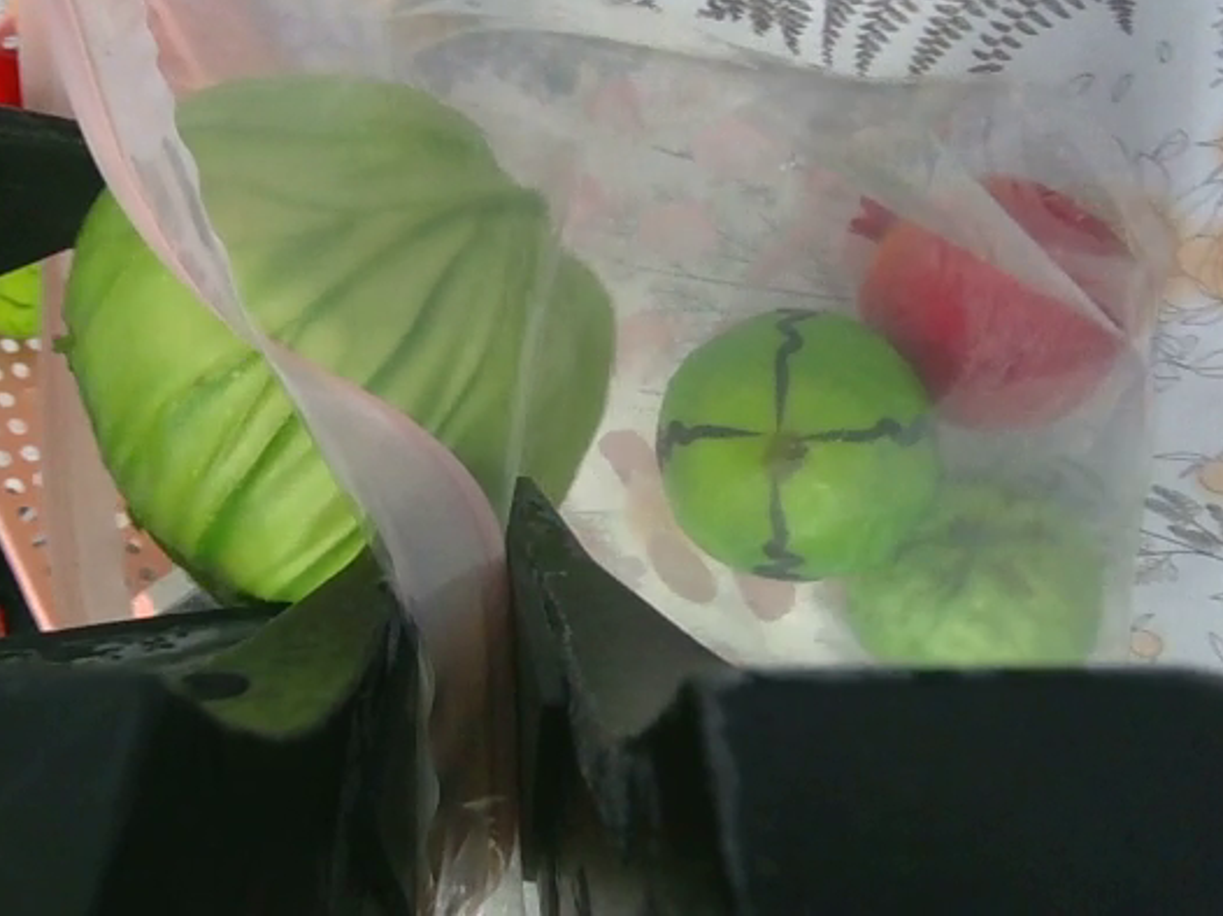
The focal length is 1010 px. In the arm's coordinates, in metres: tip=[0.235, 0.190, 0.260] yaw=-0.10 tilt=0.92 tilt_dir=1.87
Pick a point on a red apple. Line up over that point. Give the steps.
Red apple: at (1014, 356)
Spot straight below the gripper: (795, 383)
Offset right in the image ≈ 0.072 m
Offset up in the image ≈ 0.012 m
Image right, in the arm's axes = (cos(yaw), sin(yaw)) = (cos(-0.10), sin(-0.10)) = (0.995, -0.100)
Image up, in the arm's axes = (-sin(yaw), cos(yaw)) = (0.100, 0.995)
Move = offset right × image right + offset up × image up = 0.072 × (0.995, -0.100) + 0.012 × (0.100, 0.995) = (0.073, 0.005) m
Target = tip + move = (0.235, 0.190) + (0.073, 0.005) = (0.308, 0.195) m
Distance to move = √(0.073² + 0.005²) = 0.073 m
Lined up to begin with (within 0.02 m)? 0.073 ≥ 0.02, so no
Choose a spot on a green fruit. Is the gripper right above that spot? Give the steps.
Green fruit: at (780, 519)
Spot straight below the gripper: (795, 383)
Offset right in the image ≈ 0.013 m
Offset up in the image ≈ -0.032 m
Image right, in the arm's axes = (cos(yaw), sin(yaw)) = (cos(-0.10), sin(-0.10)) = (0.995, -0.100)
Image up, in the arm's axes = (-sin(yaw), cos(yaw)) = (0.100, 0.995)
Move = offset right × image right + offset up × image up = 0.013 × (0.995, -0.100) + (-0.032) × (0.100, 0.995) = (0.010, -0.033) m
Target = tip + move = (0.235, 0.190) + (0.010, -0.033) = (0.245, 0.157) m
Distance to move = √(0.010² + (-0.033)²) = 0.034 m
Lined up (within 0.02 m)? 0.034 ≥ 0.02, so no
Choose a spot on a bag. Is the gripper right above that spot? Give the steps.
Bag: at (807, 212)
Spot straight below the gripper: (795, 383)
Offset right in the image ≈ 0.011 m
Offset up in the image ≈ 0.059 m
Image right, in the arm's axes = (cos(yaw), sin(yaw)) = (cos(-0.10), sin(-0.10)) = (0.995, -0.100)
Image up, in the arm's axes = (-sin(yaw), cos(yaw)) = (0.100, 0.995)
Move = offset right × image right + offset up × image up = 0.011 × (0.995, -0.100) + 0.059 × (0.100, 0.995) = (0.017, 0.058) m
Target = tip + move = (0.235, 0.190) + (0.017, 0.058) = (0.252, 0.248) m
Distance to move = √(0.017² + 0.058²) = 0.060 m
Lined up (within 0.02 m)? 0.060 ≥ 0.02, so no
